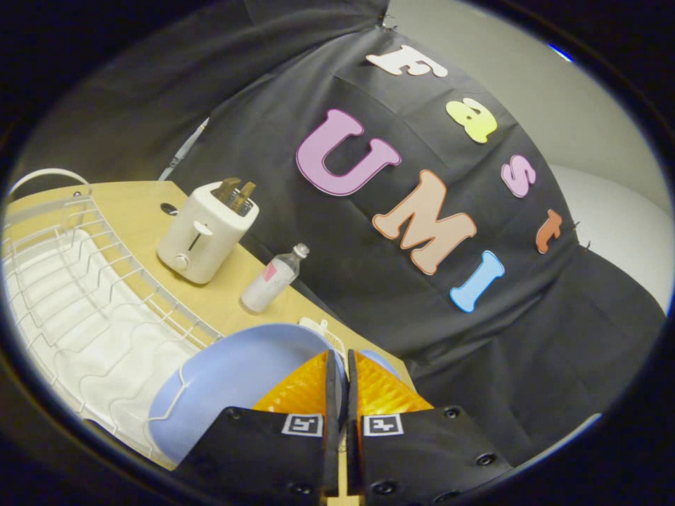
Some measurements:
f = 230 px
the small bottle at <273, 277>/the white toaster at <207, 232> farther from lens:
the small bottle
